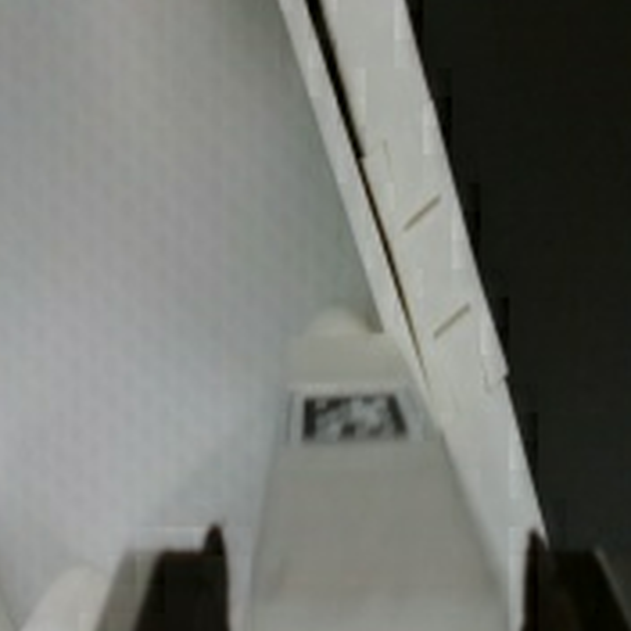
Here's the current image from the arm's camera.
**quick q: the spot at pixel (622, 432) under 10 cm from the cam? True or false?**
false

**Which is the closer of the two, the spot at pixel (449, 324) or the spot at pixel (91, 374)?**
spot at pixel (449, 324)

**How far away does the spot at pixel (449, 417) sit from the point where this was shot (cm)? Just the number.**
16.9

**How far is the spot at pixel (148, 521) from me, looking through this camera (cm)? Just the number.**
20.2

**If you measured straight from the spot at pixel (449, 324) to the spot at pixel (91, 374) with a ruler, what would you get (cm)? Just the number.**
12.1

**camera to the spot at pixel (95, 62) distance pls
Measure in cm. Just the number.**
18.9

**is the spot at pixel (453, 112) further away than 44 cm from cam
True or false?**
false

